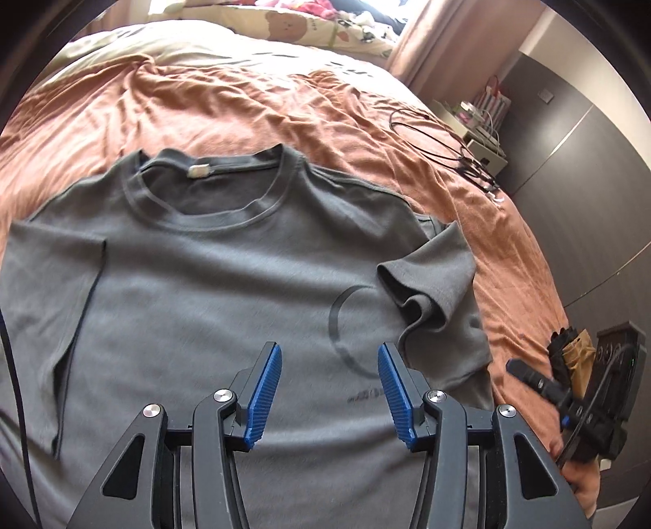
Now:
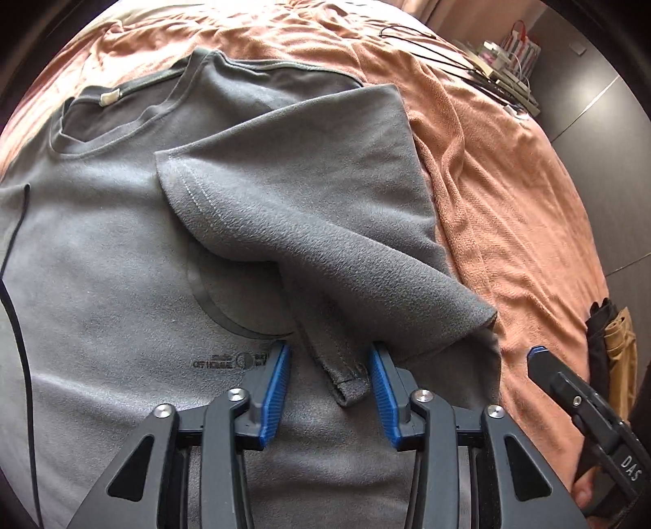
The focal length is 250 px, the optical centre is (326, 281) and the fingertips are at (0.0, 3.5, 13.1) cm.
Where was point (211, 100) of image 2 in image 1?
[307, 205]
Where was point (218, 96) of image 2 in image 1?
[315, 205]
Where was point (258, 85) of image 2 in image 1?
[339, 198]
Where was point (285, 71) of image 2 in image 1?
[357, 188]
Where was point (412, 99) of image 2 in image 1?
[429, 205]
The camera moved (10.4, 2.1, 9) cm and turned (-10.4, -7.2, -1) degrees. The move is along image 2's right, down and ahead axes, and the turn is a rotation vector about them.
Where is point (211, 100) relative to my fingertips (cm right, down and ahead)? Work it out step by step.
In image 1: (307, 205)
Lens distortion: too large to triangulate
Estimated depth ~ 13.9 cm
Right of the camera ~ -8.9 cm
Down from the camera ~ -13.9 cm
Offset = (right, down, depth) - fingertips = (-8.9, -13.9, 13.9) - (0.0, 3.5, 13.1) = (-8.9, -17.4, 0.8) cm
Between the fingers? no
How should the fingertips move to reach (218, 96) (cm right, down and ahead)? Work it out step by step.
In image 1: (315, 205)
Lens distortion: too large to triangulate
Estimated depth ~ 13.9 cm
Right of the camera ~ -8.3 cm
Down from the camera ~ -14.2 cm
Offset = (right, down, depth) - fingertips = (-8.3, -14.2, 13.9) - (0.0, 3.5, 13.1) = (-8.3, -17.7, 0.8) cm
Between the fingers? no
